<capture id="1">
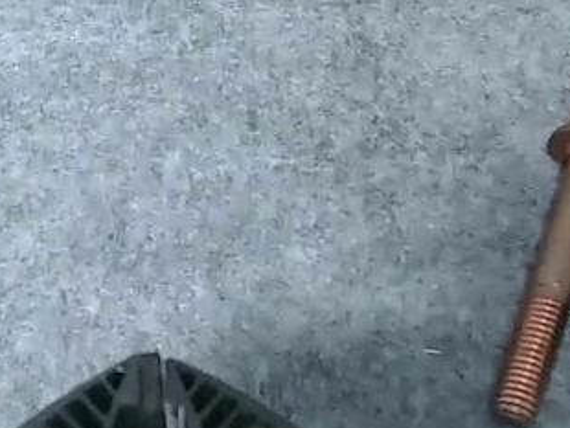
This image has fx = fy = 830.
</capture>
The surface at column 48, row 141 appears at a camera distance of 0.206 m.
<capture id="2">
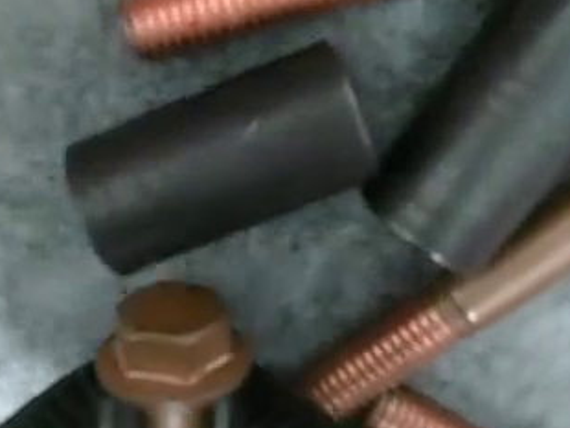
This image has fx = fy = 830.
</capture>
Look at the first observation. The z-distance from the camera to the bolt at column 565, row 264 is 0.182 m.
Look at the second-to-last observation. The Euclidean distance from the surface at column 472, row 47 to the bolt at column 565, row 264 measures 0.068 m.
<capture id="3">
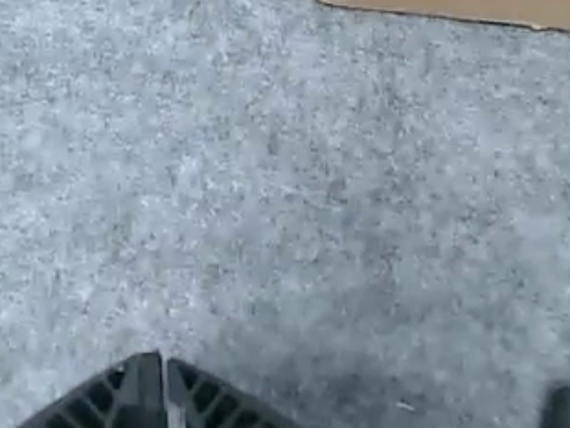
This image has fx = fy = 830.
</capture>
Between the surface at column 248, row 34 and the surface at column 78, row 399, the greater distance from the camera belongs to the surface at column 248, row 34.
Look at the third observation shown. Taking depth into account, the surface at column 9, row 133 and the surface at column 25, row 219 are 0.024 m apart.
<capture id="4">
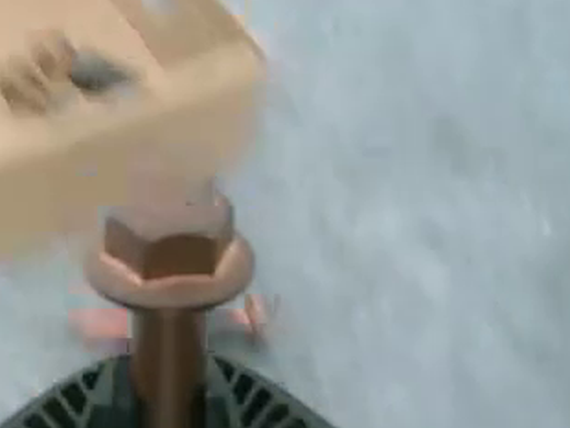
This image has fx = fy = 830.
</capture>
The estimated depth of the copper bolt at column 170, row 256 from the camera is 0.105 m.
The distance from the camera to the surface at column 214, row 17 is 0.343 m.
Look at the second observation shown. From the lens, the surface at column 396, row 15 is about 0.106 m away.
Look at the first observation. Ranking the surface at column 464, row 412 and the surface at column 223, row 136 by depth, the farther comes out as the surface at column 223, row 136.
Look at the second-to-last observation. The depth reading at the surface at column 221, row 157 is 0.208 m.
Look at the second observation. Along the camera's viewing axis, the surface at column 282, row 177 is 0.095 m out.
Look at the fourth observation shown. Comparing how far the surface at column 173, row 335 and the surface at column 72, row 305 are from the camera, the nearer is the surface at column 173, row 335.
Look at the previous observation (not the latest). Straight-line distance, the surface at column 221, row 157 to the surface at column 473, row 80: 0.077 m.
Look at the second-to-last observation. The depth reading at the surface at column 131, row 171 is 0.201 m.
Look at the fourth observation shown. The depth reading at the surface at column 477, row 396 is 0.331 m.
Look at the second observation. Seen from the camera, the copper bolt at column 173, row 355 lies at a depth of 0.103 m.
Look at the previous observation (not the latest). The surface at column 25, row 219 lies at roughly 0.189 m from the camera.
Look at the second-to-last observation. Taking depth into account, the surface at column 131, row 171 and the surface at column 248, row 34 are 0.056 m apart.
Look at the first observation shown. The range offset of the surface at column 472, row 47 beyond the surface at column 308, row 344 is 0.039 m.
